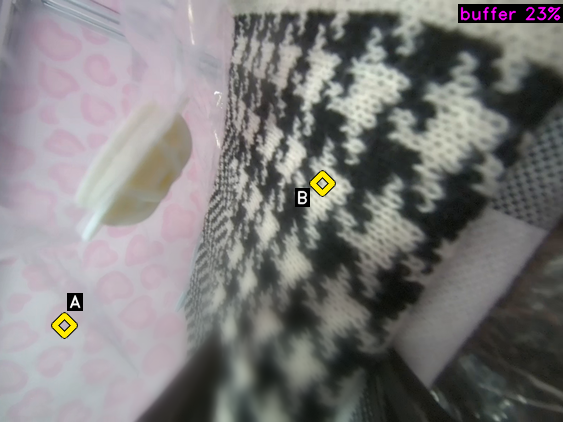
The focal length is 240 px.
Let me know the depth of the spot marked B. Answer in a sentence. The spot marked B sits about 7.1 centimetres away.
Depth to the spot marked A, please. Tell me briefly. Roughly 51.6 centimetres from the viewpoint.
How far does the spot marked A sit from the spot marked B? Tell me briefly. About 68.4 centimetres, straight-line.
